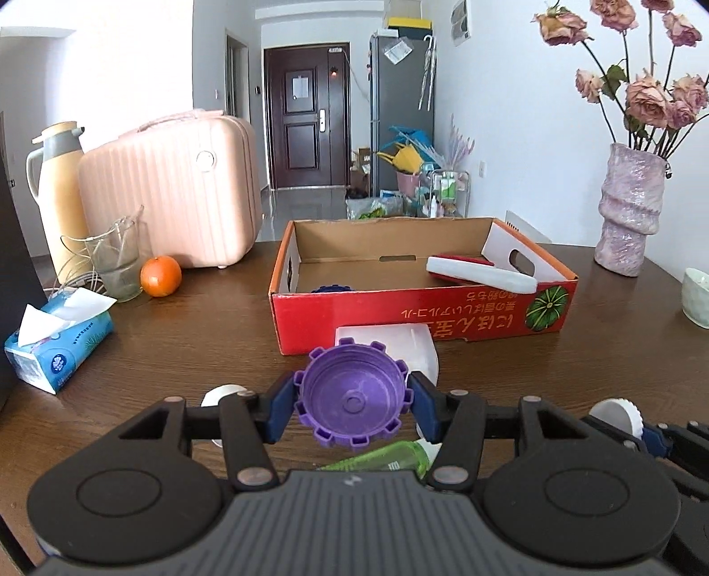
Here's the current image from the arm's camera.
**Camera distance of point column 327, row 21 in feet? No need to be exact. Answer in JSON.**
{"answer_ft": 11}

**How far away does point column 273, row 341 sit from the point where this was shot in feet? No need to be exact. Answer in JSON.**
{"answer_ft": 1}

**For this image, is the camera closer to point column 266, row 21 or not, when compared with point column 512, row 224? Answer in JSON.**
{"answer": false}

